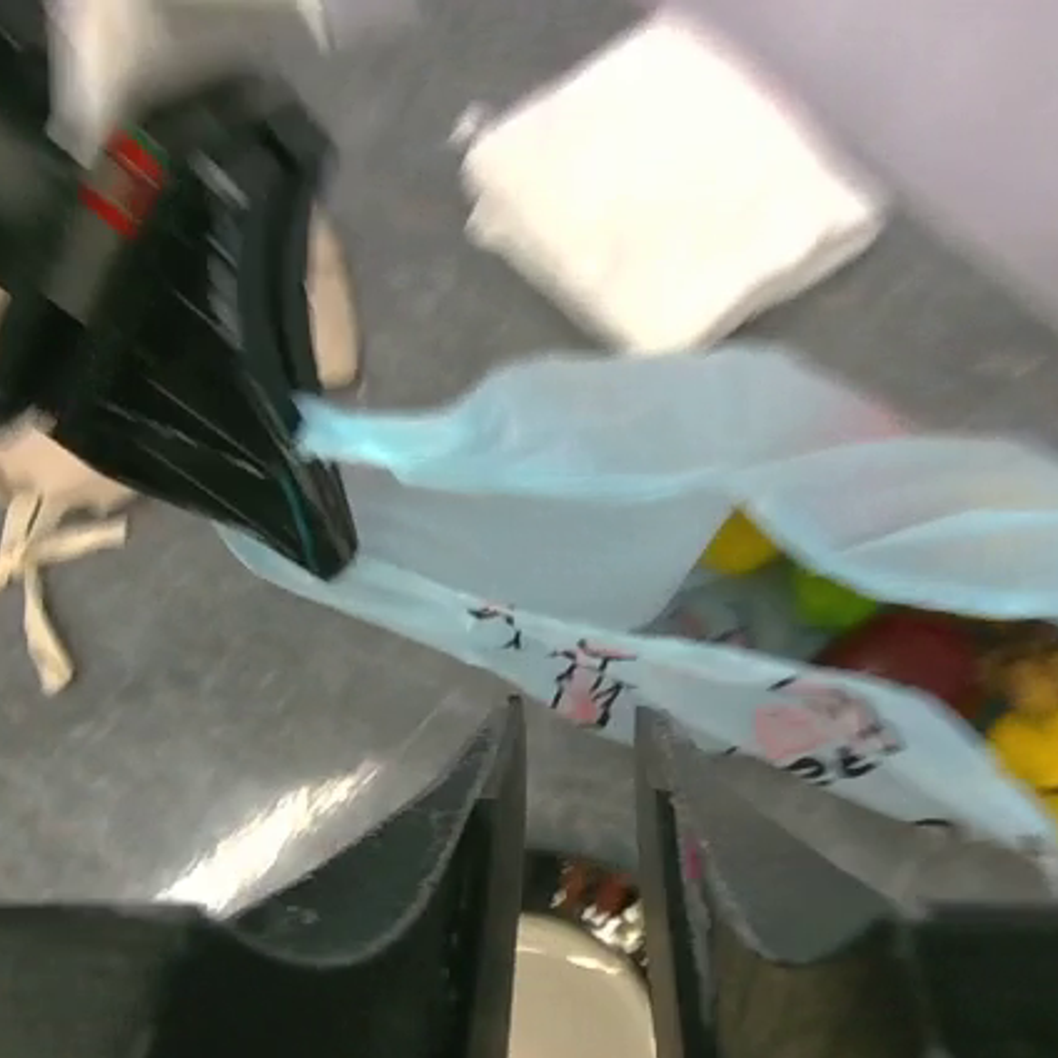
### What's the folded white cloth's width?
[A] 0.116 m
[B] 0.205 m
[B]

